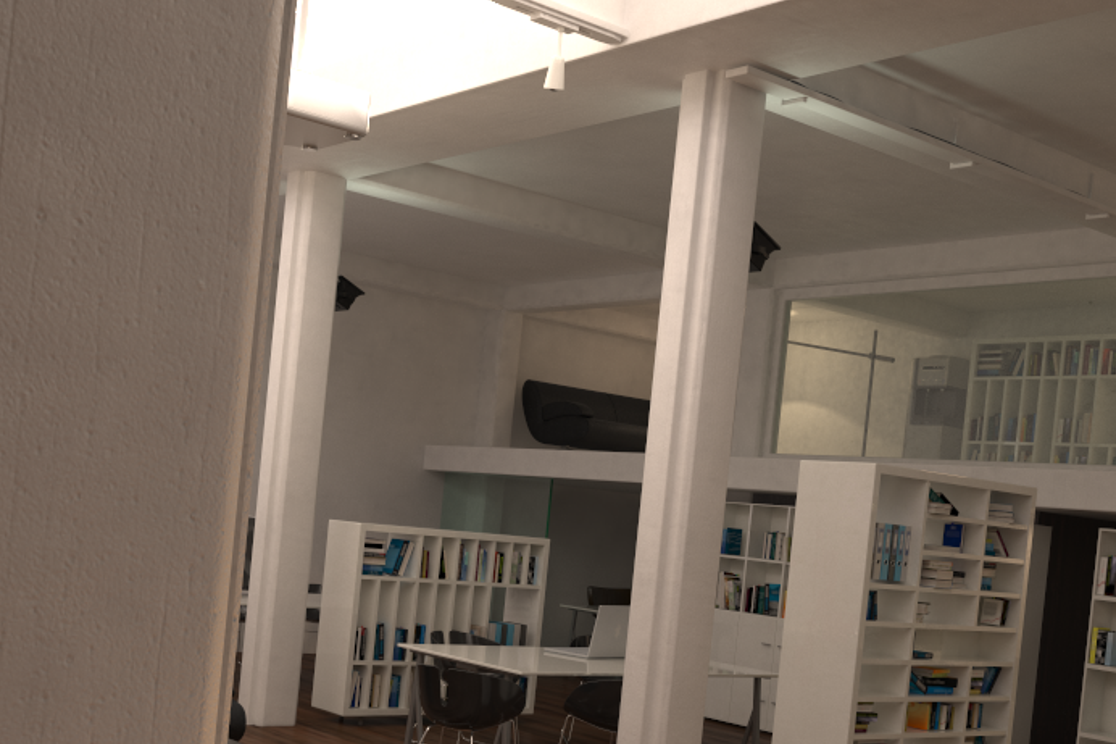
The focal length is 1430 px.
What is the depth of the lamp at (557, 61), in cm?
838.8
